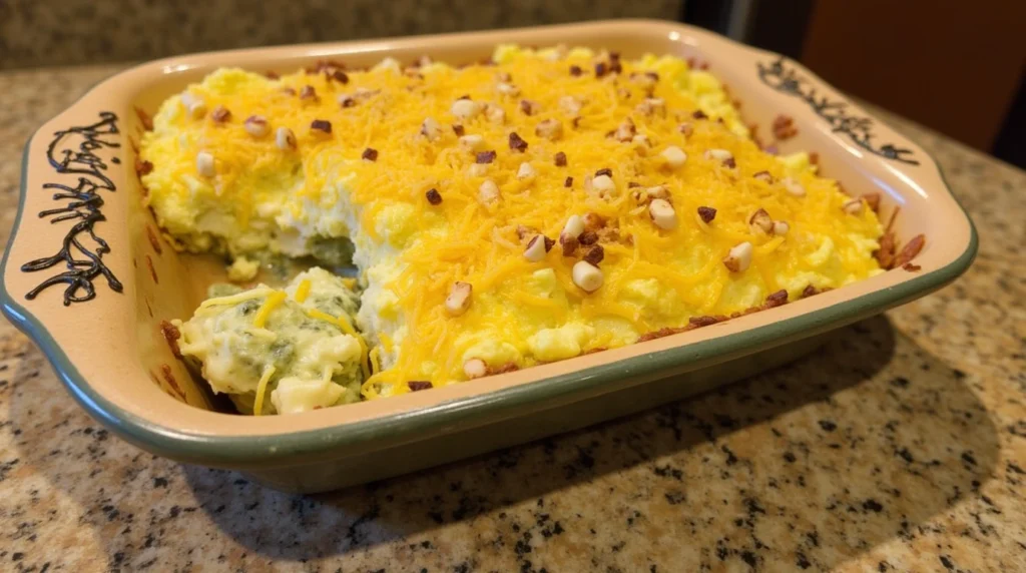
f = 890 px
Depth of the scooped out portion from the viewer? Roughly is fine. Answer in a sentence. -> The depth of the scooped out portion is 307 millimeters.
